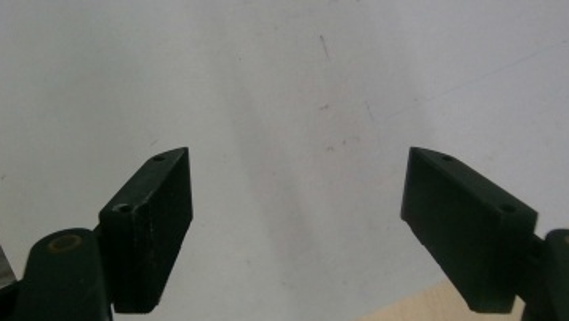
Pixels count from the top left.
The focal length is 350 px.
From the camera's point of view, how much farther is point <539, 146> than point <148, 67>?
It's 4.1 cm deeper.
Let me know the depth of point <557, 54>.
Approximately 24.3 cm.
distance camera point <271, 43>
Looks like 21.6 cm.
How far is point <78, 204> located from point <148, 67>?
Straight line: 9.7 cm.
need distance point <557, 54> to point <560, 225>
It's about 12.0 cm.
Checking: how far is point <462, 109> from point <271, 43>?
13.6 cm
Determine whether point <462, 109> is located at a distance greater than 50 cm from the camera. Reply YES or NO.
NO.
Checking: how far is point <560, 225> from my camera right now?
Roughly 25.6 cm from the viewpoint.
